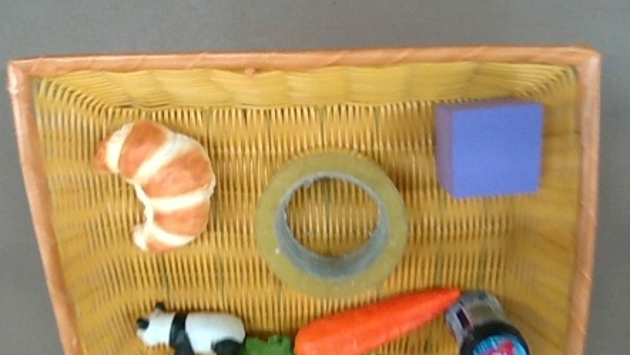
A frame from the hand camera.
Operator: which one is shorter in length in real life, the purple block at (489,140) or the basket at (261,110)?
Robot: purple block
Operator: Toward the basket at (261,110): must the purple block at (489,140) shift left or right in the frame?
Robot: left
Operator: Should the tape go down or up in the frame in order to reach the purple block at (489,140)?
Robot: up
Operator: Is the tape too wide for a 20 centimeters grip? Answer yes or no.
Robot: No
